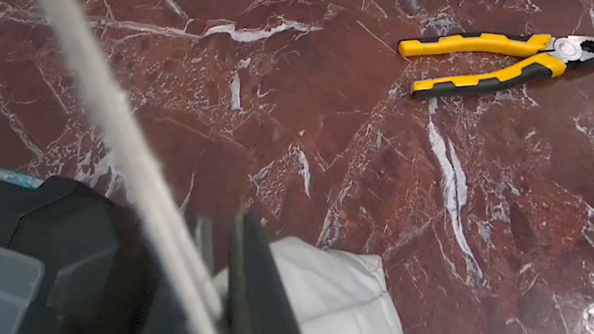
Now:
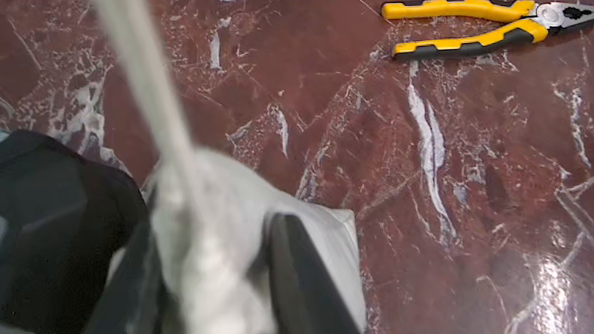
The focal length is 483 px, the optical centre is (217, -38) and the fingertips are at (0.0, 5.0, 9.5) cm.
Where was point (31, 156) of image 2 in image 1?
[65, 201]
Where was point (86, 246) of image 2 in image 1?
[121, 289]
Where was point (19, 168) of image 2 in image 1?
[53, 213]
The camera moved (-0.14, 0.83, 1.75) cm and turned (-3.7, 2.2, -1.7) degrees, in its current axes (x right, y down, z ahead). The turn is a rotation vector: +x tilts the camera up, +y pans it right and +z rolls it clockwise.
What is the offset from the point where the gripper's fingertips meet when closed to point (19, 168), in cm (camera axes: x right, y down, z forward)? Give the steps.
Match in image 1: (53, 213)
Lens distortion: small
With the camera's turn undone = (53, 213) rotated by (3.7, -2.2, 1.7) degrees = (31, 173)
Disparity in x = 31 − 19 = 12 px
Pixels from centre = 31 − 217 = -186 px
Depth = (focal length × move right − pixels from centre × move ahead) / disparity = (483 × (-0.14) − (-186) × 1.75) / 12 = (-67.62 − (-325.5)) / 12 = 257.88 / 12 = 21.5 cm
Right of the camera ≈ -8.9 cm
Down from the camera ≈ 8.6 cm
Offset = (right, down, depth) − fingertips = (-8.9, 8.6, 21.5) − (0.0, 5.0, 9.5) = (-8.9, 3.6, 12.0) cm
Would closing now pinch that exact spot? no
